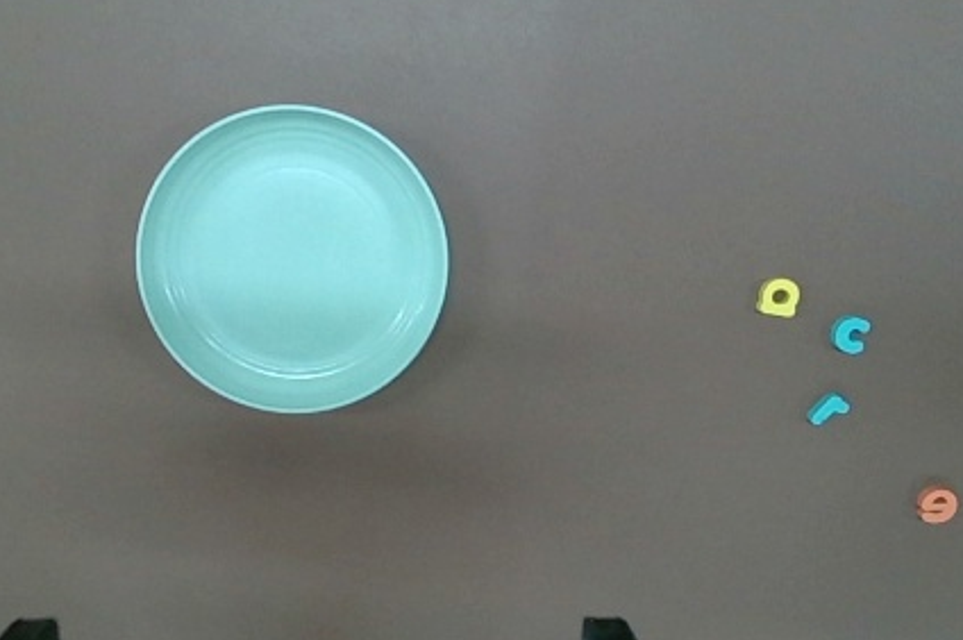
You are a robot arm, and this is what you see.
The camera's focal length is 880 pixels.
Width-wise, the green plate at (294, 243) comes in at 7.7 in.
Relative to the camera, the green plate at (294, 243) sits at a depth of 22.8 in.
